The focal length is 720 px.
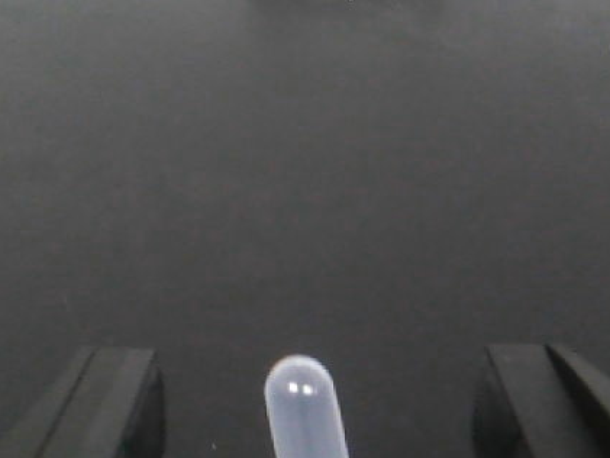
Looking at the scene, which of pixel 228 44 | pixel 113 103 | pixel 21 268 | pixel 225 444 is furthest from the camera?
pixel 228 44

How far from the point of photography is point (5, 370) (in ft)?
0.934

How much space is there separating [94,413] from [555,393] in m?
0.062

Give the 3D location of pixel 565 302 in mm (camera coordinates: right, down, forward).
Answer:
(108, 30, 296)

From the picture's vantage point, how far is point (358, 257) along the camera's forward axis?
1.055 ft

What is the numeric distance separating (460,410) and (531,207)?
121mm

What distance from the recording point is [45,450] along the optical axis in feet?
0.293

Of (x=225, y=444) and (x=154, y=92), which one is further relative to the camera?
(x=154, y=92)

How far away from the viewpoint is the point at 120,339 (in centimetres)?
29.2

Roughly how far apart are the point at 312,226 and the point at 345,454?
0.651 feet

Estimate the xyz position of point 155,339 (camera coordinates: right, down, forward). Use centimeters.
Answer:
(-6.0, 4.5, 29.2)

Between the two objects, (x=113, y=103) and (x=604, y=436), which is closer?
(x=604, y=436)

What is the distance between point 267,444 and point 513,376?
169 mm

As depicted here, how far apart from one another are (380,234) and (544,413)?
0.783ft

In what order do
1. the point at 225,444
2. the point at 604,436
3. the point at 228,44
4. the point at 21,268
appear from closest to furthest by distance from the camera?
the point at 604,436, the point at 225,444, the point at 21,268, the point at 228,44

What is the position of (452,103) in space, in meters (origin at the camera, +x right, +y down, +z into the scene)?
(0.084, -0.072, 0.405)

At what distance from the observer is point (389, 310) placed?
0.979ft

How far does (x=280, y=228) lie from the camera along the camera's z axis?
33.7 centimetres

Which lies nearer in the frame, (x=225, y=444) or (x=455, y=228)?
(x=225, y=444)

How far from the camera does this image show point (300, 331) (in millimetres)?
292

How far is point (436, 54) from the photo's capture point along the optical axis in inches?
17.50

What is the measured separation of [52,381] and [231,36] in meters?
0.273

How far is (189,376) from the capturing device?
27.8cm
